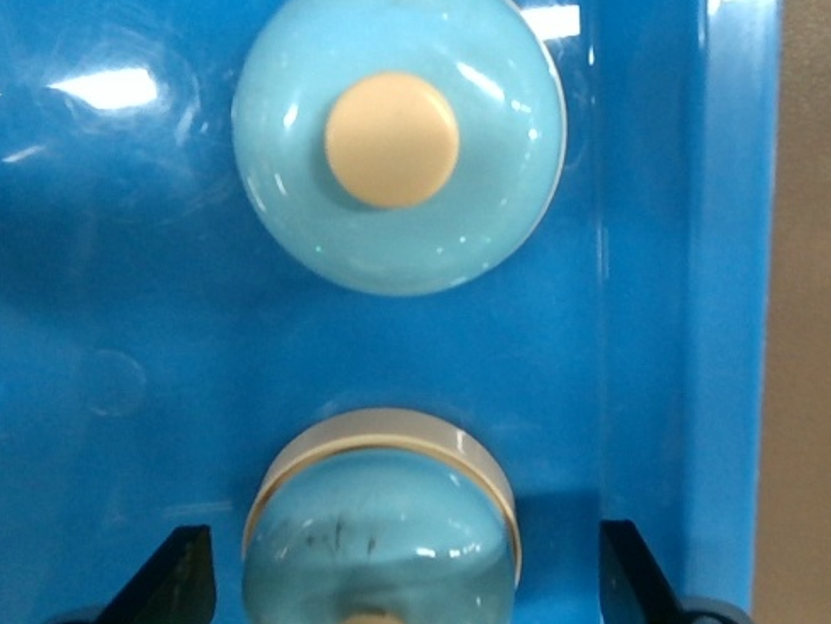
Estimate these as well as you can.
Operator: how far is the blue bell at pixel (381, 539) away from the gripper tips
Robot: Looks like 3.8 cm.
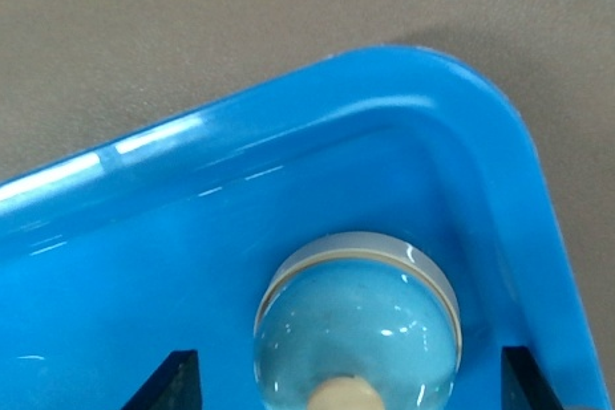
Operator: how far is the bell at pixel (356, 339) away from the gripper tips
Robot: Looks like 3.6 cm.
